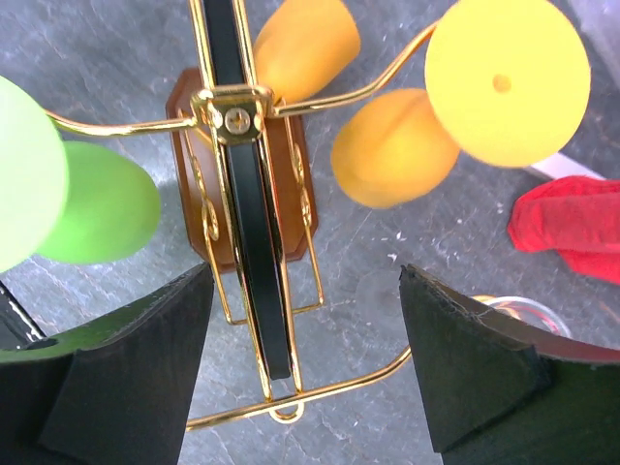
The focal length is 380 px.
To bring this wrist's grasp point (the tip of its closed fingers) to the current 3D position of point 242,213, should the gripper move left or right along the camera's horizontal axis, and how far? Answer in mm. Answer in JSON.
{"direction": "left", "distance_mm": 21}

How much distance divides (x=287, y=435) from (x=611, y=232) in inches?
14.81

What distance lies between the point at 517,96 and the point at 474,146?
28 millimetres

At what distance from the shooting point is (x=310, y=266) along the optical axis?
422 mm

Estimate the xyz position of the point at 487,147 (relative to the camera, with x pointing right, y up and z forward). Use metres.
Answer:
(0.074, 0.036, 0.155)

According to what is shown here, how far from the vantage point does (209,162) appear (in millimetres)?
387

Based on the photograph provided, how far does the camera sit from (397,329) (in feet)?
1.44

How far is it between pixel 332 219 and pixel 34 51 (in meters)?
0.35

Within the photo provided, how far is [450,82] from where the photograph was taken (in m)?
0.15

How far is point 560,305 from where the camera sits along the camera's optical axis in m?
0.46

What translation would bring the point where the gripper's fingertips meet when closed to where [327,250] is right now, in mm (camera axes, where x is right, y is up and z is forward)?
(22, -2, 275)

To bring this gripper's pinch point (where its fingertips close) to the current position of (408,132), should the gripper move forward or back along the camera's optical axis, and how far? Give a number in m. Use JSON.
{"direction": "forward", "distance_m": 0.066}

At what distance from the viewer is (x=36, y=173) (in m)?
0.13

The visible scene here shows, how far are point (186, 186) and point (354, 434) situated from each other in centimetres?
33.9

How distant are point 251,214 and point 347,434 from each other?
395 millimetres

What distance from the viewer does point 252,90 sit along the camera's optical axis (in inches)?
4.80

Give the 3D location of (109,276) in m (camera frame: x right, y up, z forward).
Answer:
(-0.211, -0.045, 0.397)

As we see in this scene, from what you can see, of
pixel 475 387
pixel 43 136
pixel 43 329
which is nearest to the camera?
pixel 475 387

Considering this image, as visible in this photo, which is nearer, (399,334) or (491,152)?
(491,152)

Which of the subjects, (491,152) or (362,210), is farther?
(362,210)

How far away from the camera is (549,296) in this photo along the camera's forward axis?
460mm

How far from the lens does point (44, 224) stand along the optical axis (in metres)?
0.13

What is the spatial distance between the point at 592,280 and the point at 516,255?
0.11 metres

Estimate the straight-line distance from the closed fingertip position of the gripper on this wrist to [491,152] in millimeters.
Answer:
92

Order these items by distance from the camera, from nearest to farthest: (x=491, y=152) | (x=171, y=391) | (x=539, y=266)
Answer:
(x=171, y=391) → (x=491, y=152) → (x=539, y=266)

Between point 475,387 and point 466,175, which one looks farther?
point 466,175

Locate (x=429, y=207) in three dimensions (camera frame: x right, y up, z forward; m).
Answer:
(0.138, 0.030, 0.436)
